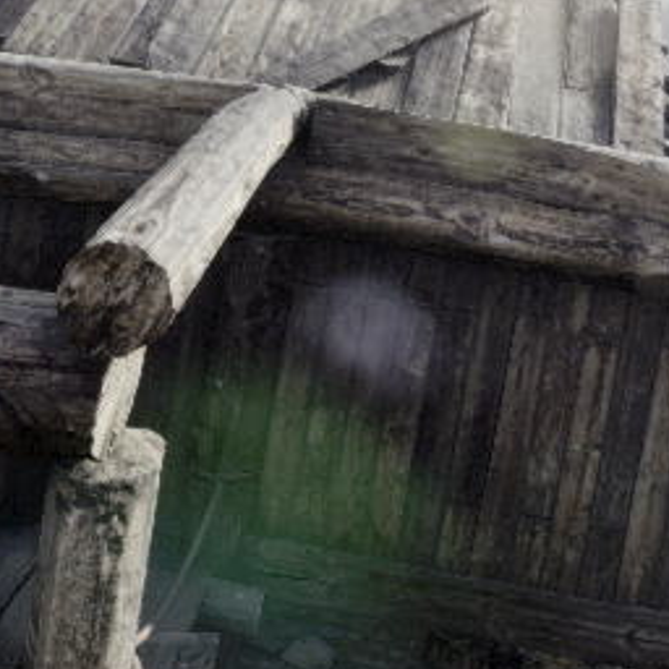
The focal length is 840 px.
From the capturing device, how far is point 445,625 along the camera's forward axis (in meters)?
5.76

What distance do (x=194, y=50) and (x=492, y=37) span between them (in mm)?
2380

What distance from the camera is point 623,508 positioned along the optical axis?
5463 mm

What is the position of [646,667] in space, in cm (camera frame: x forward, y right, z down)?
(565, 208, 216)

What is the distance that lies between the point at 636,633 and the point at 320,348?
2.79m

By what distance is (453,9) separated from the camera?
21.2 ft

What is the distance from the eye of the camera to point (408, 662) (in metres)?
5.90

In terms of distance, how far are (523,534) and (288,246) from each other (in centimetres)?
242

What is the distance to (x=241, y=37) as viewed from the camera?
6.42m

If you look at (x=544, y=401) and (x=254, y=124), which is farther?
(x=544, y=401)

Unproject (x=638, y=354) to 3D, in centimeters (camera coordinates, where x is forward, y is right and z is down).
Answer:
(523, 196, 11)

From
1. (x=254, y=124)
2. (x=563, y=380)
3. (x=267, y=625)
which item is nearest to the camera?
(x=254, y=124)

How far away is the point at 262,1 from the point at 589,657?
5.45m

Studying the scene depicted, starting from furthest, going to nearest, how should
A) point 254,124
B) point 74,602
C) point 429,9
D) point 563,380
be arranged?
point 429,9 → point 563,380 → point 254,124 → point 74,602

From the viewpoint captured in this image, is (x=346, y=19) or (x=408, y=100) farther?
(x=346, y=19)

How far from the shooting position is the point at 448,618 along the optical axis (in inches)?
226

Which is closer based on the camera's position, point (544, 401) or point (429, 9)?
point (544, 401)

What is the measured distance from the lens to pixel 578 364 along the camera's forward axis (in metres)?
5.30

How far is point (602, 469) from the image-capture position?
17.8ft

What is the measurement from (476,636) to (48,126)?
4.28 metres

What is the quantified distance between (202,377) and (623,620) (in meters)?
3.17

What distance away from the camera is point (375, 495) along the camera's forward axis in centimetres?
562

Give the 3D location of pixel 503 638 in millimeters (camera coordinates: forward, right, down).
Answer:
(5738, 1143, 1967)
